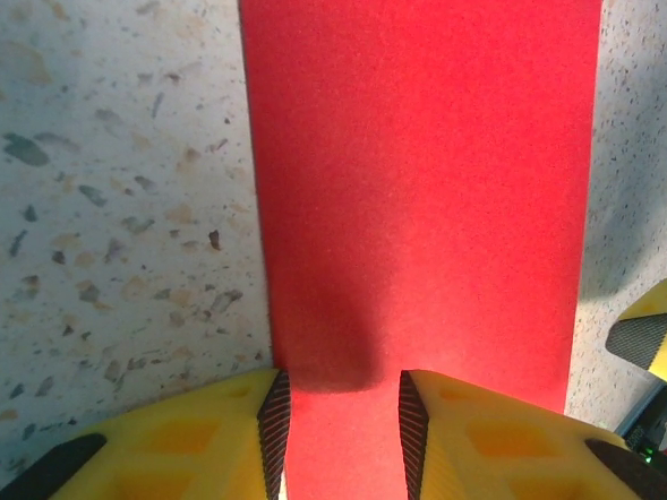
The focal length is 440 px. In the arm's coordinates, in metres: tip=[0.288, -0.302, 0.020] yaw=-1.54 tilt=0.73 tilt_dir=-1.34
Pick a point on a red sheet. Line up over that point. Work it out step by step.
Red sheet: pixel (421, 87)
Where the gripper would land: (320, 371)
Gap right in the image: about 0.028 m
Gap up in the image: about 0.059 m
Image right, in the arm's axes = (cos(yaw), sin(yaw)) = (cos(-1.54), sin(-1.54)) = (0.031, -1.000)
Image up, in the arm's axes = (-sin(yaw), cos(yaw)) = (1.000, 0.031)
Move = gap right * image right + gap up * image up = 0.028 * (0.031, -1.000) + 0.059 * (1.000, 0.031) = (0.060, -0.026) m
New position = tip + move = (0.288, -0.302) + (0.060, -0.026) = (0.348, -0.328) m
Length of the move = sqrt(0.060^2 + (-0.026)^2) = 0.065 m
Already lined up (within 0.02 m)? 0.065 >= 0.02, so no
